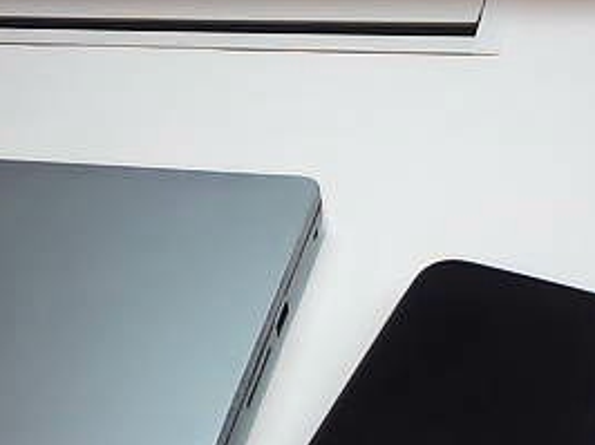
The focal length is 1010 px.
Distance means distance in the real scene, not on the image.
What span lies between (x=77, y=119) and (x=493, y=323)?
0.801ft

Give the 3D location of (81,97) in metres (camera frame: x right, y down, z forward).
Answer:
(-0.106, -0.061, 0.501)

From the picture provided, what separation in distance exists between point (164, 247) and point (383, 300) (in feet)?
0.268

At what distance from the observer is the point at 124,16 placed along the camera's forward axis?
561 mm

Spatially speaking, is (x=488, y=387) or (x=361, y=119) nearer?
(x=488, y=387)

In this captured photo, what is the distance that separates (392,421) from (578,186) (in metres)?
0.141

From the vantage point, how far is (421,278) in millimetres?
351

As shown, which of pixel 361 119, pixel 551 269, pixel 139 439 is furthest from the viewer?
pixel 361 119

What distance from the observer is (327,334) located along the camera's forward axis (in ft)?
1.157

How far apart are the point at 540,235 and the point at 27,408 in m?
0.191

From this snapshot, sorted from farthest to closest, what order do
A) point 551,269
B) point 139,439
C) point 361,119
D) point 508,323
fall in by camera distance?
1. point 361,119
2. point 551,269
3. point 508,323
4. point 139,439

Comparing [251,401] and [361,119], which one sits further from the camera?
[361,119]

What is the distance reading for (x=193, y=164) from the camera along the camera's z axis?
44.3 cm

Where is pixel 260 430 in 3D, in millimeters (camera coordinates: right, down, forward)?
(-12, 67, 323)

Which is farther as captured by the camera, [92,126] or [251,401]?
[92,126]

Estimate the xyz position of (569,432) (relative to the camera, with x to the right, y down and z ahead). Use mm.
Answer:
(79, 61, 293)

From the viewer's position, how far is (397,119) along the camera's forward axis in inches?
17.63

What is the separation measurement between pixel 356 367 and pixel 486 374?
0.041 metres

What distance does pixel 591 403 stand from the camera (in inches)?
11.78

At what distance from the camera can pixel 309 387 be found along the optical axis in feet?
1.097

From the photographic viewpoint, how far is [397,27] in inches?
20.04

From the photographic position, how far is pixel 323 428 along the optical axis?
0.307 metres

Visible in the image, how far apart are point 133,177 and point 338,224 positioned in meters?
0.084
